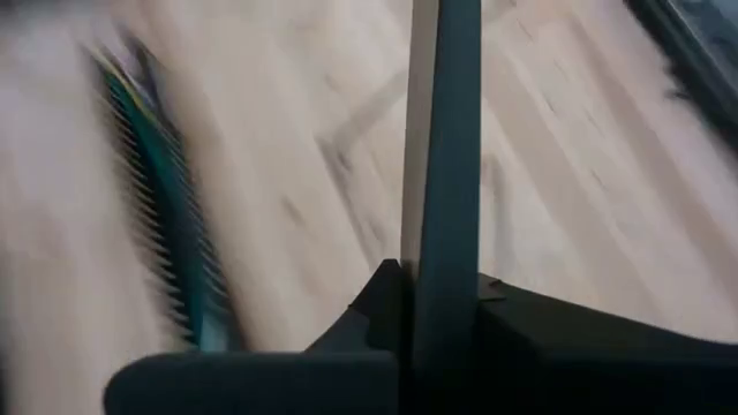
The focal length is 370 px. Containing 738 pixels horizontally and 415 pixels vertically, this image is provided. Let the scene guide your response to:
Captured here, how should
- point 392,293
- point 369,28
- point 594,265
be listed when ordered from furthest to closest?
1. point 369,28
2. point 594,265
3. point 392,293

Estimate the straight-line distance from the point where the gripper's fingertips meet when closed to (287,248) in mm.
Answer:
268

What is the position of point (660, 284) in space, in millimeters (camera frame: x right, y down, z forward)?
(260, 66, 331)

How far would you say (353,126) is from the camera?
0.382m

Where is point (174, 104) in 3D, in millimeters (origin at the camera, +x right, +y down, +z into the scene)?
(-213, -115, 402)

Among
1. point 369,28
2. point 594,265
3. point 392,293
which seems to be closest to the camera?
point 392,293

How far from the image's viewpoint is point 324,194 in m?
0.369

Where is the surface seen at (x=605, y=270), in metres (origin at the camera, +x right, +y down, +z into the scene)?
(0.214, 0.055, 0.336)

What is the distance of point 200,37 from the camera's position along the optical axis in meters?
0.418

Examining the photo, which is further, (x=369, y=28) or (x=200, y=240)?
(x=369, y=28)

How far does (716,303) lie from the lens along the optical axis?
32.4 cm

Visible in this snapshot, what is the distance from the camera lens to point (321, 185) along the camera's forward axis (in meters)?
0.371

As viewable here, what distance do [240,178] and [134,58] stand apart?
0.197 meters

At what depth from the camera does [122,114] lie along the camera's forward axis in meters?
0.402

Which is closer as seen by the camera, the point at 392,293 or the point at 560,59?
the point at 392,293

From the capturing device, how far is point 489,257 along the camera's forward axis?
346mm

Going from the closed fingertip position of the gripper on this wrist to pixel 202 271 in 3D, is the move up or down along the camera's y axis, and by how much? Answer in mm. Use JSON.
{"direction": "down", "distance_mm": 40}

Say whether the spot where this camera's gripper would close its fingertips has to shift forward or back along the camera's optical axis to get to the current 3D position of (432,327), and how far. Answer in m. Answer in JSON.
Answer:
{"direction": "back", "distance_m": 0.041}

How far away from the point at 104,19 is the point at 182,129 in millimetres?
183

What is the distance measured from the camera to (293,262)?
35.7cm

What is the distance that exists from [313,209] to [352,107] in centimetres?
11.4

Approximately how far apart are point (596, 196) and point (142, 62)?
498mm

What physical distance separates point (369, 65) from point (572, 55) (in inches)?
8.28

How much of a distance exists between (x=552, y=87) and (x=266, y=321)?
36.4 cm

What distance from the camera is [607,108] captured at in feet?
1.206

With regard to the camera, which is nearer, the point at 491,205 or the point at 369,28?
the point at 491,205

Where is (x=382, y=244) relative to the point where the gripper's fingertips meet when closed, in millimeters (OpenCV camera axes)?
(1, 15, 245)
